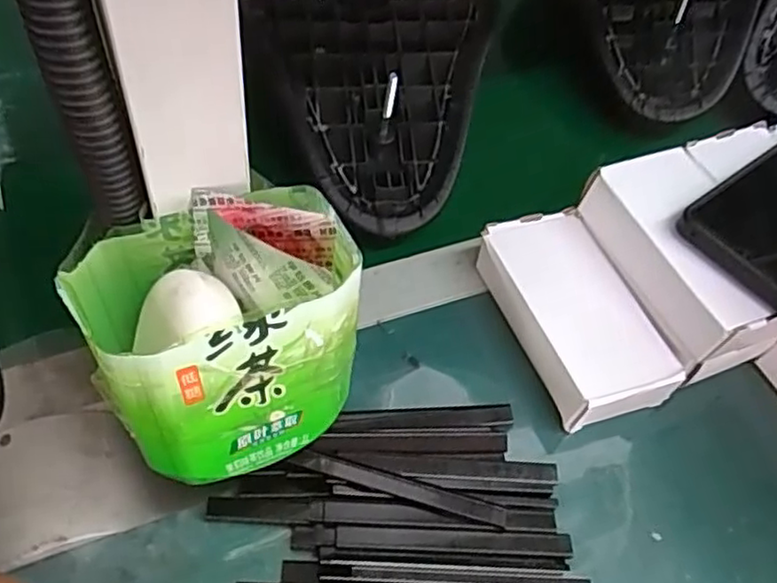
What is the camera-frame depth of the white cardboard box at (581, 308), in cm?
39.3
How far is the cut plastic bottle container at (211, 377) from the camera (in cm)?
28.0
